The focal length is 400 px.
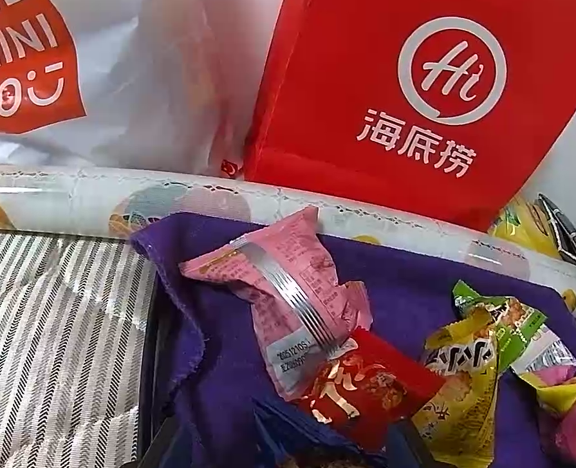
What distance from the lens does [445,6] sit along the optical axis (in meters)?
0.218

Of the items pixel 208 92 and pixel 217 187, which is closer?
pixel 217 187

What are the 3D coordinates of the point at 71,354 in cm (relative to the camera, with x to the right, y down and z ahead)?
(-10.9, 5.5, 17.0)

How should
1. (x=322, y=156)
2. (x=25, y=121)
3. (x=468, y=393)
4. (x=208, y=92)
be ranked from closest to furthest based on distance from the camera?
(x=468, y=393) → (x=25, y=121) → (x=208, y=92) → (x=322, y=156)

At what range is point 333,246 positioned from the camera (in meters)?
0.243

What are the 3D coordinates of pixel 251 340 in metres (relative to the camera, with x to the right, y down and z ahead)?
(-0.019, 0.055, 0.200)

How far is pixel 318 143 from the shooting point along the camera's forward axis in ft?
0.937

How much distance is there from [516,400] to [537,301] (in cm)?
10.8

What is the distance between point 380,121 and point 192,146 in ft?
0.437

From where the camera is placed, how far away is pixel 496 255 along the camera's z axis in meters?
0.292

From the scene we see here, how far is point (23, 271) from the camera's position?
0.200 meters

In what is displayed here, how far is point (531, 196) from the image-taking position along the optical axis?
1.486 ft

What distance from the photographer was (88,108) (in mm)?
206

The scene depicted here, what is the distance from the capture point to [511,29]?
22.2 cm

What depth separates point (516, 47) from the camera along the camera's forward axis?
0.754 ft

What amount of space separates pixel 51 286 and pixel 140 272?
5.5 centimetres

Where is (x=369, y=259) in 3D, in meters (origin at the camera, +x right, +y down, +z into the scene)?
(0.052, 0.015, 0.252)

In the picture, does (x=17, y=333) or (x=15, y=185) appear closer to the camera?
(x=17, y=333)

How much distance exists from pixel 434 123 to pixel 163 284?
0.220 meters

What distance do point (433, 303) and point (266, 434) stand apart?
0.605 feet

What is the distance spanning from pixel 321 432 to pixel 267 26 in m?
0.322

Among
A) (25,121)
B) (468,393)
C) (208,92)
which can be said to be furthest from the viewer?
(208,92)

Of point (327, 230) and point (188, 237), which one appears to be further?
point (327, 230)
